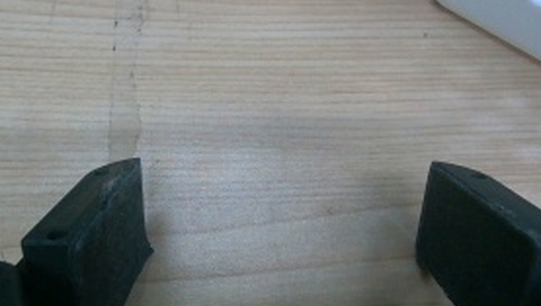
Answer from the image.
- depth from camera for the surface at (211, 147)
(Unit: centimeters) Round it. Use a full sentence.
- The surface at (211, 147) is at a depth of 11 centimeters.
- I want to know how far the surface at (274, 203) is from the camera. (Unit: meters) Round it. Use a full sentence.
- In this image, the depth of the surface at (274, 203) is roughly 0.11 meters.
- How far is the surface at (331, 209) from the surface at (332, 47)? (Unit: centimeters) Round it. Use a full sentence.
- The 3D distance between the surface at (331, 209) and the surface at (332, 47) comes to 5 centimeters.
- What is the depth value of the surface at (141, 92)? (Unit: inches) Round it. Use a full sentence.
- From the lens, the surface at (141, 92) is about 5 inches away.
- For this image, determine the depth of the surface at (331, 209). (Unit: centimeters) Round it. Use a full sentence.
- From the viewpoint of this photo, the surface at (331, 209) is 11 centimeters away.
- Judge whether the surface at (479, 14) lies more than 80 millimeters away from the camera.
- Yes.
